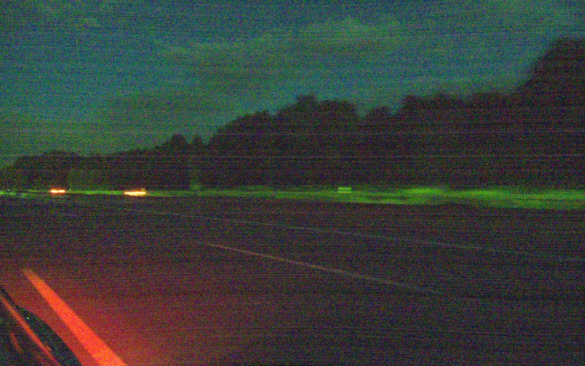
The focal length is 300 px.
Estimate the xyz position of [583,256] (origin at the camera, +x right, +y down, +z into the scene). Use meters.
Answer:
(5.67, 1.40, 5.84)

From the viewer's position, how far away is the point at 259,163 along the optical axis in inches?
2783

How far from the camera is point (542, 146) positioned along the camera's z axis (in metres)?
34.5

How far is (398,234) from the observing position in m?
8.86

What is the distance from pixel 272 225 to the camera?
1126 cm

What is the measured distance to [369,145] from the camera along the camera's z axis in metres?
61.7

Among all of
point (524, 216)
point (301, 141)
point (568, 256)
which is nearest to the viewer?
point (568, 256)

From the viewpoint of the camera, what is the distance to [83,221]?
13.9 metres

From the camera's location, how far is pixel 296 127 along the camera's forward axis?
66393mm

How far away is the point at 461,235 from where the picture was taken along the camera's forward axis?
8.21 m

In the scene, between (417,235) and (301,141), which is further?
(301,141)

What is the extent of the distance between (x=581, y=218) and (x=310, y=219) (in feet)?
24.7

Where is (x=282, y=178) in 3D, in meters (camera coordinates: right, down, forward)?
(-1.43, -0.92, 77.45)

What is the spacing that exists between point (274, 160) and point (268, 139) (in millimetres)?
5522

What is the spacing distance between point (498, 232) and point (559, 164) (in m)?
37.1

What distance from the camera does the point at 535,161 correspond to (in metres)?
34.4

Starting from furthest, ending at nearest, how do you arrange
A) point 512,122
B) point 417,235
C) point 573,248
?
point 512,122
point 417,235
point 573,248

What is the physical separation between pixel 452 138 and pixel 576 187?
9785 millimetres

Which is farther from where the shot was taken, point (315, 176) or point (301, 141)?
point (315, 176)

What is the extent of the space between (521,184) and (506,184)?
1070 mm

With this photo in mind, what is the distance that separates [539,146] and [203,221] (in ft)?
129

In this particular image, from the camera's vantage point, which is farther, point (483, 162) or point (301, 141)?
point (301, 141)

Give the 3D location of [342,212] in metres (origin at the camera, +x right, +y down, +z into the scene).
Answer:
(1.97, 1.06, 10.95)
